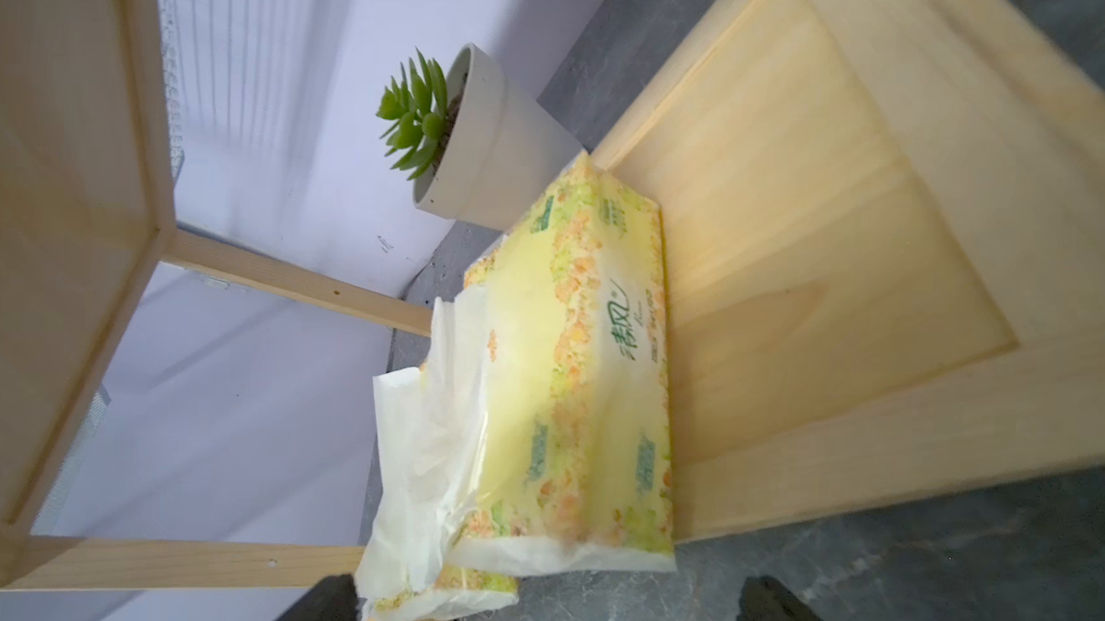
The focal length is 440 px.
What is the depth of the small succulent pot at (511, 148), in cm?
24.9
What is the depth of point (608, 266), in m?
0.14
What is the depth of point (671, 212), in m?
0.18
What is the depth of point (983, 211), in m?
0.09
